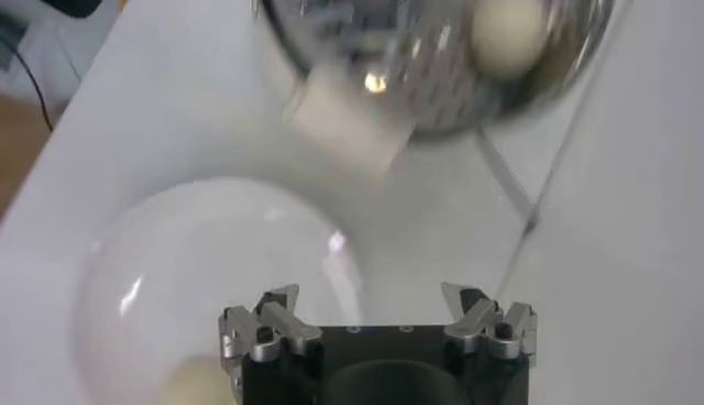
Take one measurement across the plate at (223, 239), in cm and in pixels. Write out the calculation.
Physical span ≈ 29.2 cm
Edge pixels: (75, 328), (337, 228)
Span in the image = √((337 - 75)² + (328 - 228)²) = 280 px
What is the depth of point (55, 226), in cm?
37.5
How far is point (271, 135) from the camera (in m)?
0.435
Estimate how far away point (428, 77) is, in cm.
33.0
